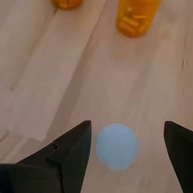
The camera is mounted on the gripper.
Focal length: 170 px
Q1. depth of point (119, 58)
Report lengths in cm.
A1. The range from the camera to point (119, 58) is 18.7 centimeters.

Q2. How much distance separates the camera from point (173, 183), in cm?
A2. The distance from the camera to point (173, 183) is 15.2 centimeters.

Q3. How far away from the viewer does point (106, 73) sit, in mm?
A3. Measured from the camera, point (106, 73) is 182 millimeters away.

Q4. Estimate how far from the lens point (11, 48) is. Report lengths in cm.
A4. In this image, the depth of point (11, 48) is roughly 18.9 centimeters.

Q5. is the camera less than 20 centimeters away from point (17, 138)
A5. Yes.

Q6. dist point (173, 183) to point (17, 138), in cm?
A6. From point (173, 183) to point (17, 138) it is 14.8 centimeters.

